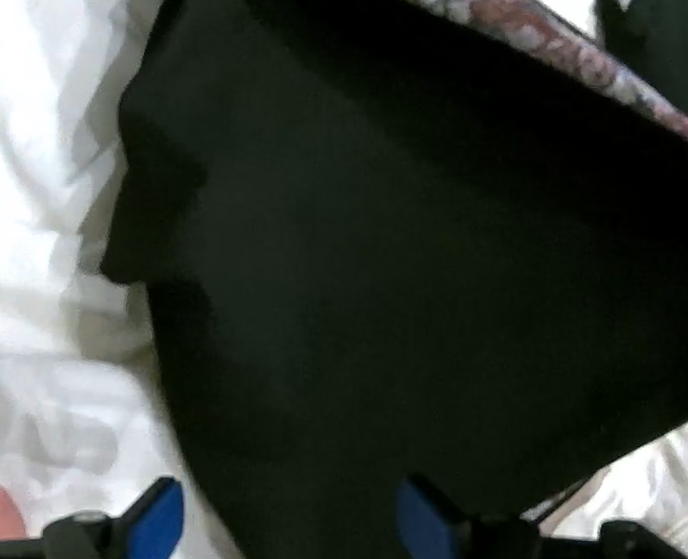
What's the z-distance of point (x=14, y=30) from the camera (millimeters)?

206 mm

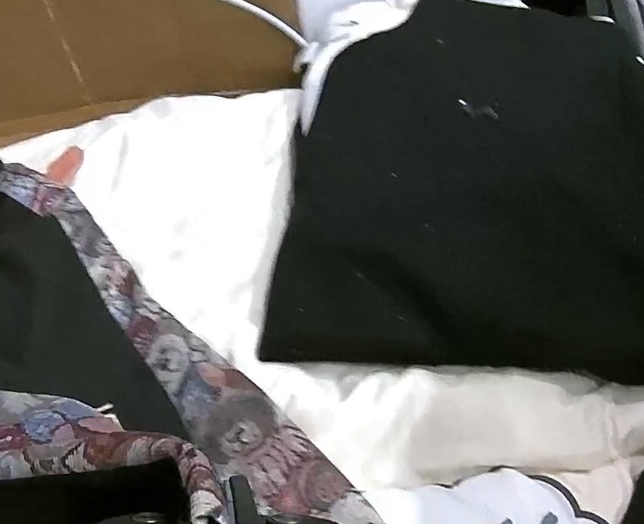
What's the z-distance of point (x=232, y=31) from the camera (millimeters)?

503 mm

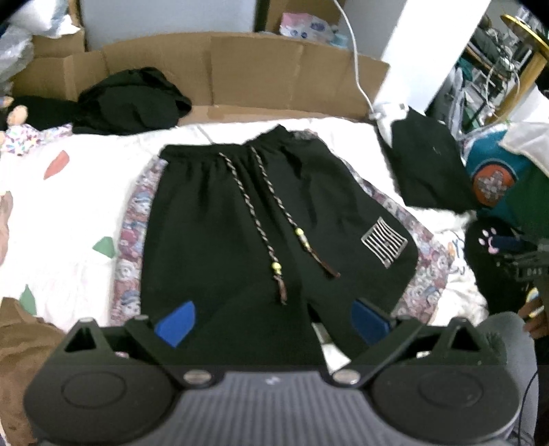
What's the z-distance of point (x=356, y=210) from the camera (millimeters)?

462 mm

